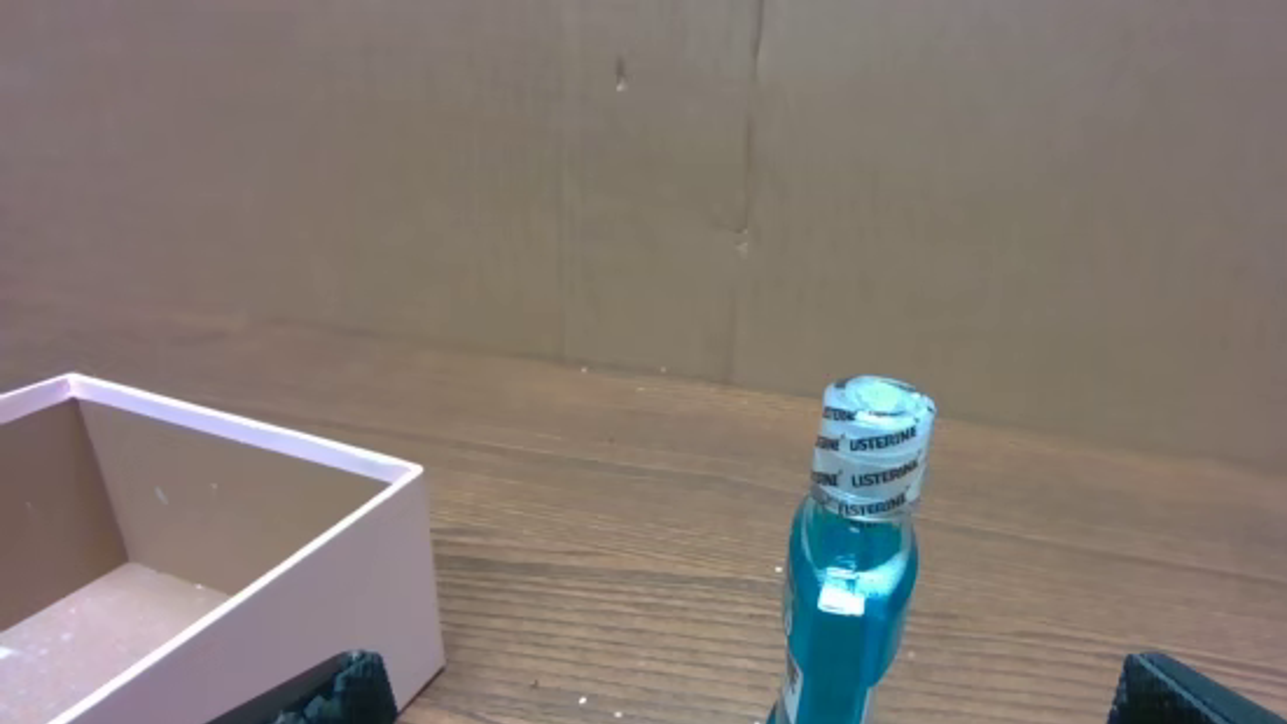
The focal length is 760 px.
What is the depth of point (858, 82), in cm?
52.0
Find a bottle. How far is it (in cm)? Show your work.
Pixel: (853, 550)
Opposite edges: (783, 602), (903, 618)
Size in pixels = sqrt((903 - 783)^2 + (618 - 602)^2) = 121 px
Real size: about 3.3 cm
Distance from the camera = focal length * real size / size in pixels = 760 * 3.3 / 121 = 20.7 cm
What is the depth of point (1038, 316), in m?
0.566
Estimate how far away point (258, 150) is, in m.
0.615
